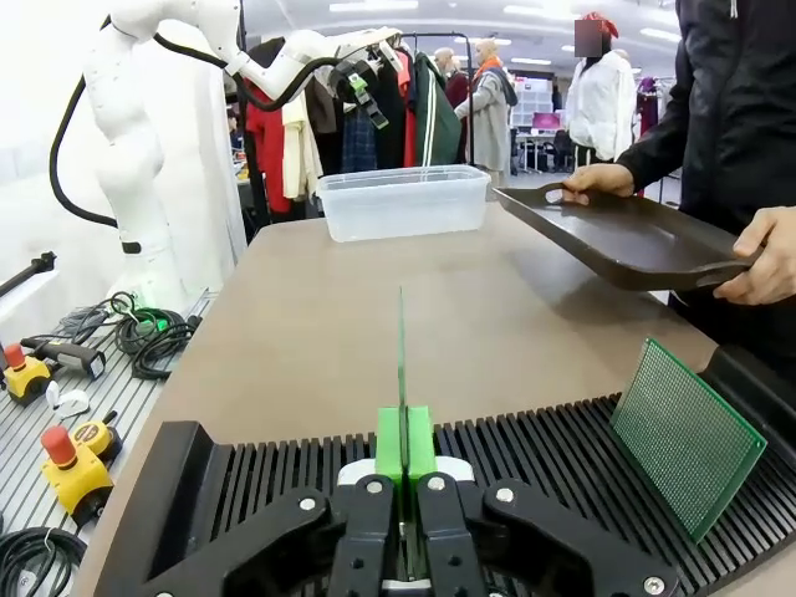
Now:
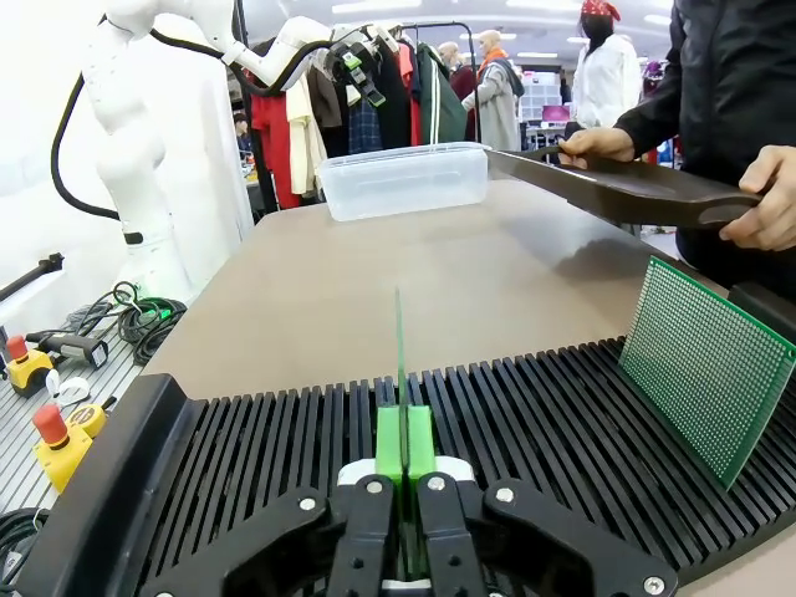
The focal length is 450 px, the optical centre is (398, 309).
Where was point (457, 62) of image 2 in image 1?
[451, 69]
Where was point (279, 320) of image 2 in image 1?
[289, 355]
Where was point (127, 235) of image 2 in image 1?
[125, 244]
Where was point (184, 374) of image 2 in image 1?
[201, 411]
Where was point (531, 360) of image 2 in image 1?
[532, 416]
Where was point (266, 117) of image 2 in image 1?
[261, 119]
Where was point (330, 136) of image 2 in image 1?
[324, 141]
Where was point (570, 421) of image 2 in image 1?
[566, 478]
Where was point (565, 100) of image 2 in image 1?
[556, 107]
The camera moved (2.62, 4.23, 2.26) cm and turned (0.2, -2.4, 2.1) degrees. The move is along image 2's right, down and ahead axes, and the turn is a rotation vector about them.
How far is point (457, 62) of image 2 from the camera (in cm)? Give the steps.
Same point in image 1: (451, 69)
Lens distortion: too large to triangulate
Depth ≈ 341.5 cm
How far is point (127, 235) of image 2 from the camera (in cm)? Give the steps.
Same point in image 1: (125, 244)
Lens distortion: too large to triangulate
Depth ≈ 80.3 cm
